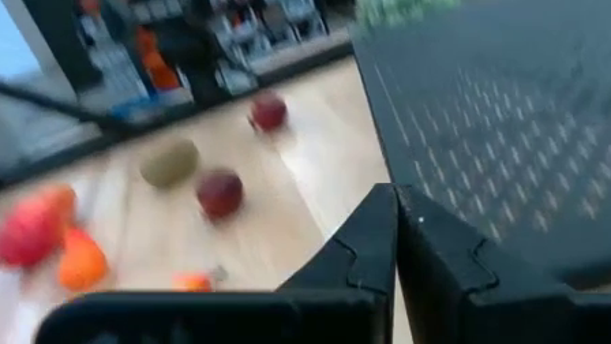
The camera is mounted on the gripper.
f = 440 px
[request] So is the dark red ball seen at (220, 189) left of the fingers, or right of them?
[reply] left
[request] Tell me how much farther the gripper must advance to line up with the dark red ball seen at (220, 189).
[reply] about 291 mm
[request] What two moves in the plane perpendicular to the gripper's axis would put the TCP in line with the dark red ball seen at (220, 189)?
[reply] 140 mm to the left, 160 mm down
